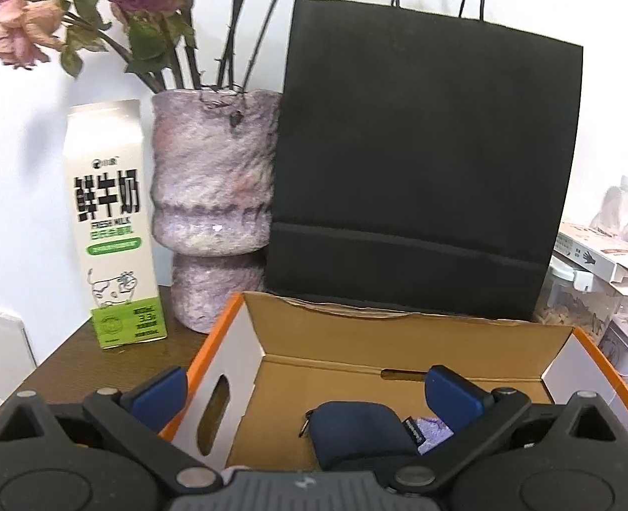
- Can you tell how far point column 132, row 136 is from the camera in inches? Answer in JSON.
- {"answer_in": 11.0}
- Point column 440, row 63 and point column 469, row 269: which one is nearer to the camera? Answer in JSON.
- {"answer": "point column 440, row 63"}
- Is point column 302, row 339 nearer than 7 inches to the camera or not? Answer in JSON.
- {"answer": false}
